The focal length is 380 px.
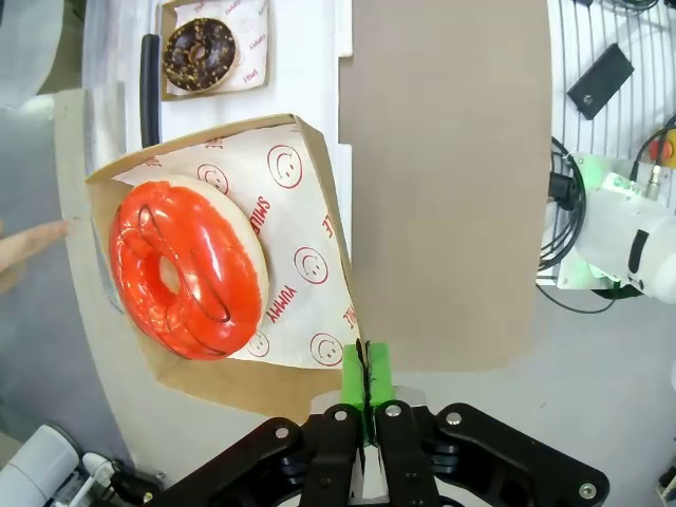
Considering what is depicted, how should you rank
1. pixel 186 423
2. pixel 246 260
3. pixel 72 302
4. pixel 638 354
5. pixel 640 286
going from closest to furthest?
pixel 246 260 < pixel 640 286 < pixel 638 354 < pixel 72 302 < pixel 186 423

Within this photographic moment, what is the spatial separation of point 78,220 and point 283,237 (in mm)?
1747

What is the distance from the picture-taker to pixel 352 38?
0.391m

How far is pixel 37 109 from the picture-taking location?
1.320m

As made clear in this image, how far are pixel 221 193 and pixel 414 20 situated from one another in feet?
1.180

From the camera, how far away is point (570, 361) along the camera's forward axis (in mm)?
1034

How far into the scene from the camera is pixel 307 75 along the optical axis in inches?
15.92

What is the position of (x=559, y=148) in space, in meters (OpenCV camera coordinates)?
(0.353, -0.174, 0.519)

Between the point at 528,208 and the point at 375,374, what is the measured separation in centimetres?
39.1

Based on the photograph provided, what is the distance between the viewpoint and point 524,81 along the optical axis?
38.5 centimetres

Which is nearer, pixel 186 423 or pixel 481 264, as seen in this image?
pixel 481 264

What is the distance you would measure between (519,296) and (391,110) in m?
0.291

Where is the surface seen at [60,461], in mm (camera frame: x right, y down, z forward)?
(-1907, 1402, 1881)

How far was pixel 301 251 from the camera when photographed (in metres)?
0.161

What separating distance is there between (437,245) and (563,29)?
1.440 feet

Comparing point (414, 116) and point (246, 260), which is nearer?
point (246, 260)

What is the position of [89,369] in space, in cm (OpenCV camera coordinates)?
(-136.5, 61.2, 174.9)

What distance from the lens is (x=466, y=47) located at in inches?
14.99

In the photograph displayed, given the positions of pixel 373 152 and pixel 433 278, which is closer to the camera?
pixel 373 152

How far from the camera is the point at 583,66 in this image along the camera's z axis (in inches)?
19.06

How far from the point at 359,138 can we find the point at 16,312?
2.392m

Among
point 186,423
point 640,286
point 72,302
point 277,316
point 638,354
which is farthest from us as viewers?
point 186,423

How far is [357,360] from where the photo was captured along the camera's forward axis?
139 mm
